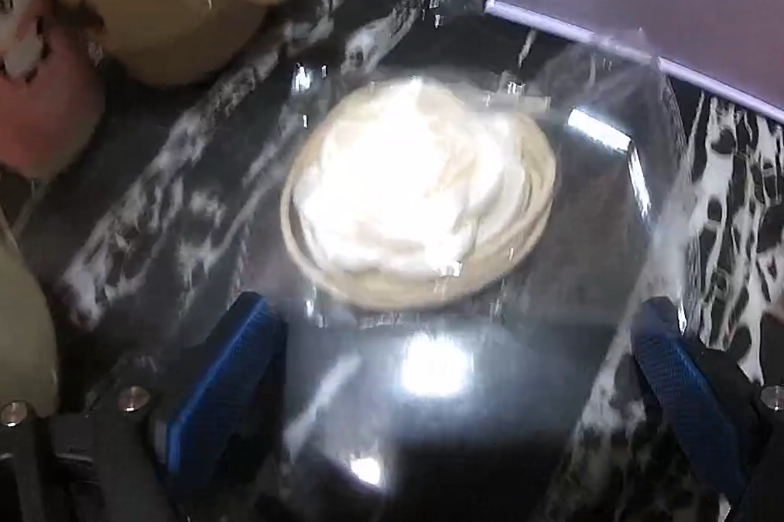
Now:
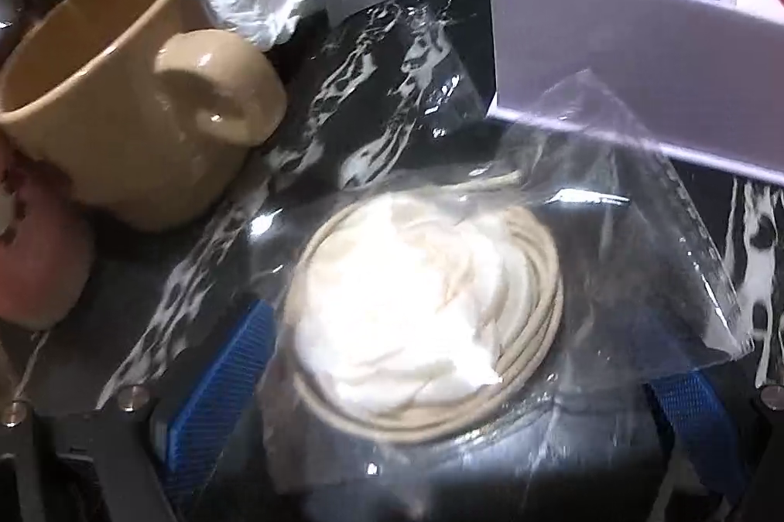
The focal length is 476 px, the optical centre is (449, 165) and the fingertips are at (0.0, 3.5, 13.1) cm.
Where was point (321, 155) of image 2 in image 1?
[331, 29]
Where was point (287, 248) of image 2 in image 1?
[290, 103]
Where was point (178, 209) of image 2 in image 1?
[191, 68]
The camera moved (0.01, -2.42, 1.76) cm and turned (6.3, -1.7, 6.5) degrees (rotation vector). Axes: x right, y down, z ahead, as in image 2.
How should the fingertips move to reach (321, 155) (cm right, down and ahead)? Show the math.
Match in image 1: (331, 29)
Lens distortion: too large to triangulate
Depth: about 16.5 cm
Right of the camera: about -4.6 cm
Down from the camera: about -0.4 cm
Offset = (right, down, depth) - fingertips = (-4.6, -0.4, 16.5) - (0.0, 3.5, 13.1) = (-4.6, -3.9, 3.4) cm
Between the fingers? no
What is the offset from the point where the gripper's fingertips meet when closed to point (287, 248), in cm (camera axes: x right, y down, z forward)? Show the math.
Match in image 1: (290, 103)
Lens distortion: too large to triangulate
Depth: about 14.3 cm
Right of the camera: about -5.1 cm
Down from the camera: about 2.6 cm
Offset = (right, down, depth) - fingertips = (-5.1, 2.6, 14.3) - (0.0, 3.5, 13.1) = (-5.1, -0.9, 1.2) cm
Between the fingers? no
